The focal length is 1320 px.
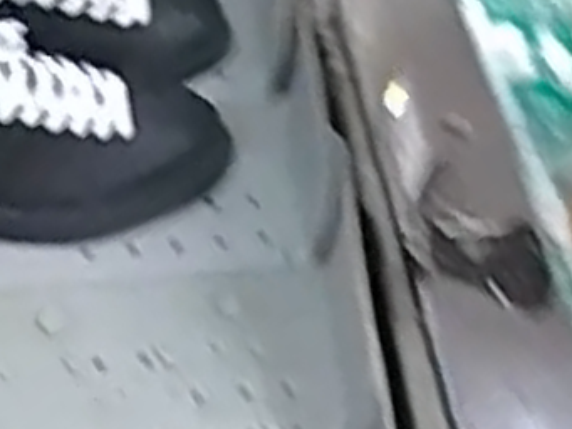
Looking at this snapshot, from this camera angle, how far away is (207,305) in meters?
0.738

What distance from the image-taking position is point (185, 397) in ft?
2.310

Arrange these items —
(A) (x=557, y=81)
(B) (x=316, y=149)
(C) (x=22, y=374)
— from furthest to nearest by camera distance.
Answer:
(A) (x=557, y=81) > (B) (x=316, y=149) > (C) (x=22, y=374)

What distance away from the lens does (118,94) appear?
0.727 m

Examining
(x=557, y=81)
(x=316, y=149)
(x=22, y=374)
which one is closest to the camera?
(x=22, y=374)

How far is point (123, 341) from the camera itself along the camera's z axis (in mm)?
714

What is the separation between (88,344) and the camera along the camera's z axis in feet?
2.325

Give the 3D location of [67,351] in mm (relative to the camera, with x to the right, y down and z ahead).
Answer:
(-117, 74, 704)

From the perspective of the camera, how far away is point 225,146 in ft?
2.425

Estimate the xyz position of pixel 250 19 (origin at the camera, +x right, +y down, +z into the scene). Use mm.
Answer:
(-22, -124, 836)

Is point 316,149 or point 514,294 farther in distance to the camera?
point 316,149

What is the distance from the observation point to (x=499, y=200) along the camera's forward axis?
73.6cm

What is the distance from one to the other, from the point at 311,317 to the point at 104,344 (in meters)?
0.116

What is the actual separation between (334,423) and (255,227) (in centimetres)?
12.6

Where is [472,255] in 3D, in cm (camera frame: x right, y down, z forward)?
(9.8, 2.2, 71.3)

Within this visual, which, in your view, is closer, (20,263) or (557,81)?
(20,263)

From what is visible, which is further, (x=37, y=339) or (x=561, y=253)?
(x=561, y=253)

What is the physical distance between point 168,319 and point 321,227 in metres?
0.103

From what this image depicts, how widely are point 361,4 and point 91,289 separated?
0.262 metres

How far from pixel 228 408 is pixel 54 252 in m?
0.132

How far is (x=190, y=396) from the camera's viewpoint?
2.312 feet

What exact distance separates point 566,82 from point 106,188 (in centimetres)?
35.1

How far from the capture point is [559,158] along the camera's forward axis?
0.879m
